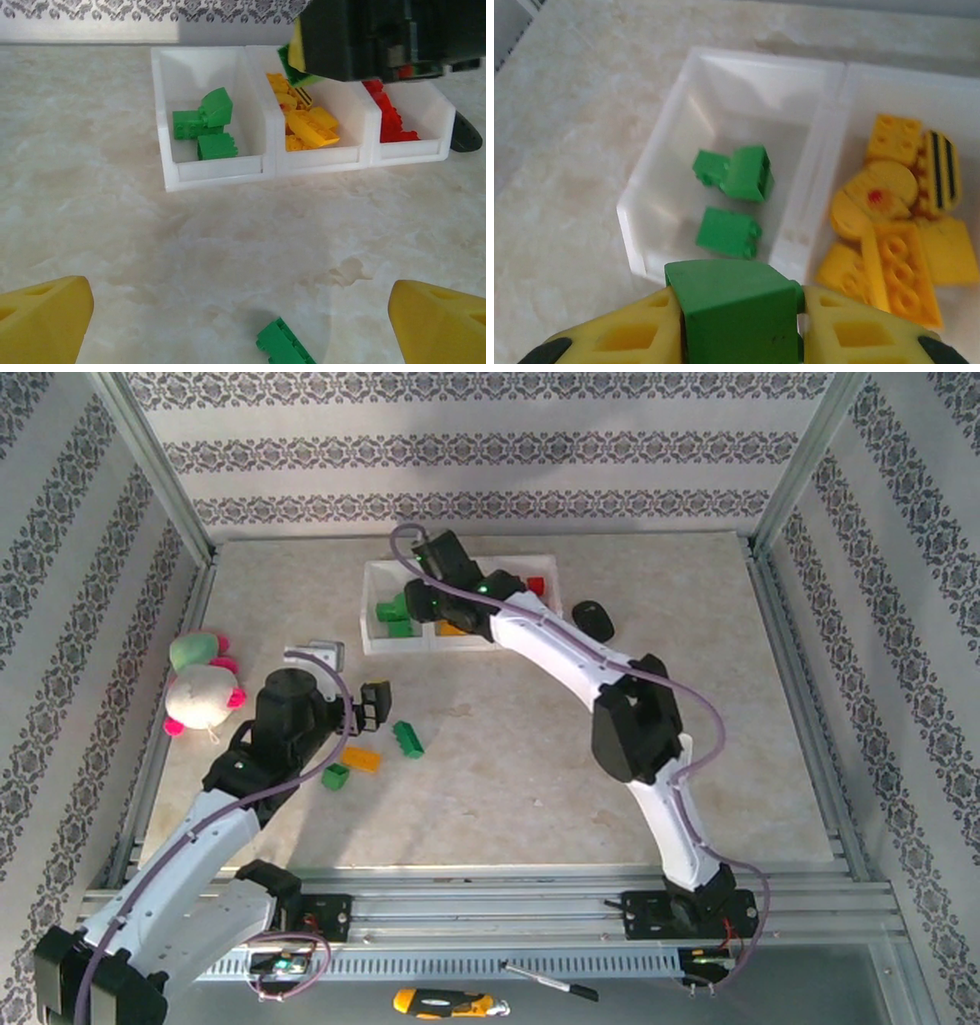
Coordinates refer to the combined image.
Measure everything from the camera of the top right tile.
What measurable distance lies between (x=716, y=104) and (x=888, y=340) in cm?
25.3

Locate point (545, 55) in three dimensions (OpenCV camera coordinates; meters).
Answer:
(-0.255, -0.170, 0.419)

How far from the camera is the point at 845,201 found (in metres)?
0.22

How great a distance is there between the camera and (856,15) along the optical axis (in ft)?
1.06

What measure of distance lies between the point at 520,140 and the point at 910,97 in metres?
0.41

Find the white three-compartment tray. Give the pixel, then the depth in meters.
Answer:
(803, 230), 0.180 meters

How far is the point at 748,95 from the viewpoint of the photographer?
27.3 cm

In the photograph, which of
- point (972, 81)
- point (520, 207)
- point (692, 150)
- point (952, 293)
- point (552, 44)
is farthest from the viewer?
point (552, 44)

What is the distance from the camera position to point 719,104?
292 millimetres

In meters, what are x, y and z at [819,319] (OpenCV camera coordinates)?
(0.019, 0.031, 0.070)

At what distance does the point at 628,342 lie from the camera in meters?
0.07

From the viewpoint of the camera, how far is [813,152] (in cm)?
19.7

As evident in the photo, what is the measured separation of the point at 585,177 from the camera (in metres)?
0.33

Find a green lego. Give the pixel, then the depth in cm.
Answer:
(735, 314), 7.4 cm

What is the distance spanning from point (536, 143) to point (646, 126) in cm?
14.1

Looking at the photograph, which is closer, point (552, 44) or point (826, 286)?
point (826, 286)

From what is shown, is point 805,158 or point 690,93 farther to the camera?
point 690,93

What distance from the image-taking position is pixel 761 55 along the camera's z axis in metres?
0.23

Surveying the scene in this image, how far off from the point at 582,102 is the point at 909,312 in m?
0.38
